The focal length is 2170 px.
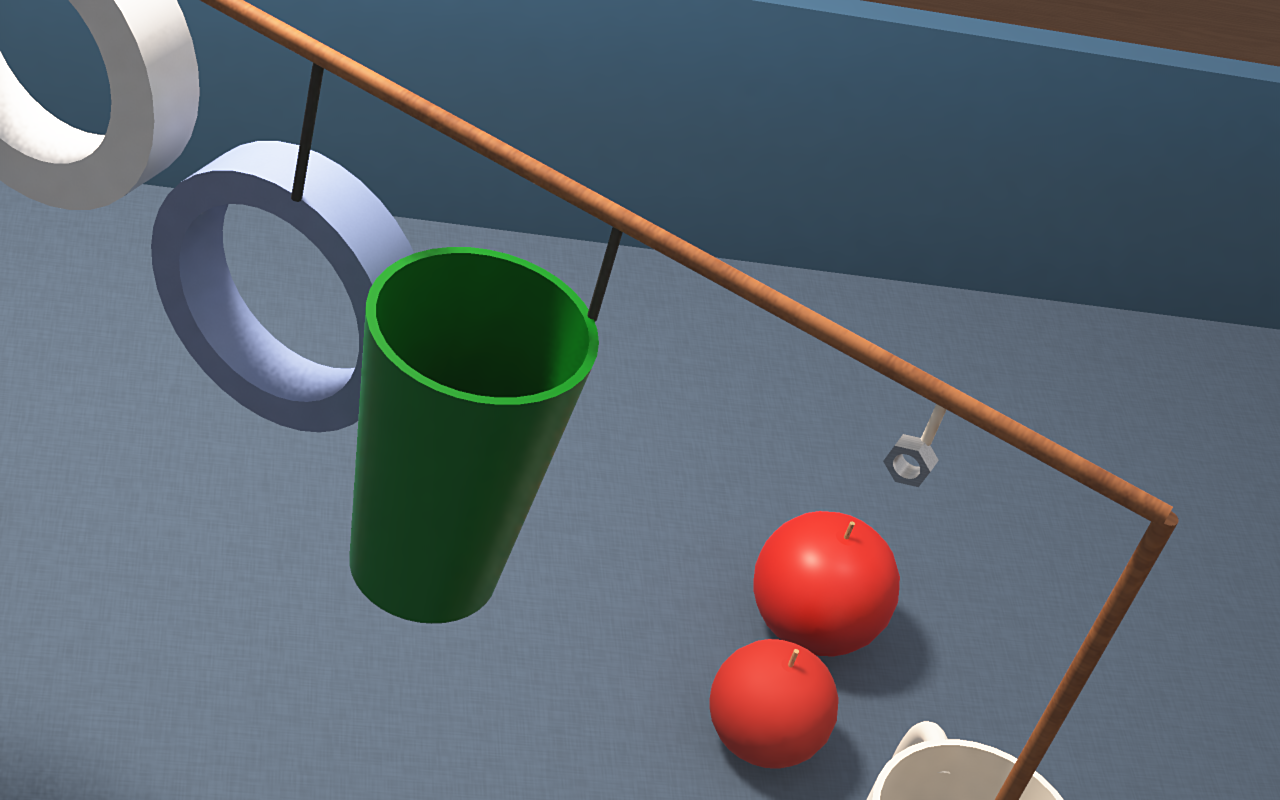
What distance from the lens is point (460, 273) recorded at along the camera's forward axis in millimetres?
682

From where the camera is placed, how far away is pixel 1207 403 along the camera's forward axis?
1318 mm

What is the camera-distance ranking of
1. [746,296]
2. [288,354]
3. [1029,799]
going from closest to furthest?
1. [746,296]
2. [288,354]
3. [1029,799]

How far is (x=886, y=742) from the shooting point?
1.056 m

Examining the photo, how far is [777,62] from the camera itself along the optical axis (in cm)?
136.3

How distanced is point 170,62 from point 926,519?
1.916 feet

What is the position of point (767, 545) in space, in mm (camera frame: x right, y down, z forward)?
(63, 72, 1071)

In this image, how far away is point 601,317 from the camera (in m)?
1.242

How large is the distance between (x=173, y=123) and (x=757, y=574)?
43.9cm

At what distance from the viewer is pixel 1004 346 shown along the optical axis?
1312 mm

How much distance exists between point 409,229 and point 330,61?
595 millimetres

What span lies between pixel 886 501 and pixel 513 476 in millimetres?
552

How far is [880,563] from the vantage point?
1056mm

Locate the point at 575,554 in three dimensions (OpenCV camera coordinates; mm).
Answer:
(-33, 78, 1099)

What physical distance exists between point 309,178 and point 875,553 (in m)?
0.435

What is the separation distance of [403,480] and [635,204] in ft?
2.583

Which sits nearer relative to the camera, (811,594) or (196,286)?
(196,286)

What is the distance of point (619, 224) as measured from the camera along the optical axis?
2.105 ft

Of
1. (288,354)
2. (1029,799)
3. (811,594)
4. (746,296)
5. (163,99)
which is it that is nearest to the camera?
(746,296)

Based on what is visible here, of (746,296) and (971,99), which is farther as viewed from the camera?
(971,99)

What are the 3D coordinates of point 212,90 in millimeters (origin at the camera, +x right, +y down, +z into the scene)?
(-264, -191, 1339)

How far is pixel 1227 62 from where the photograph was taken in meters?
1.414
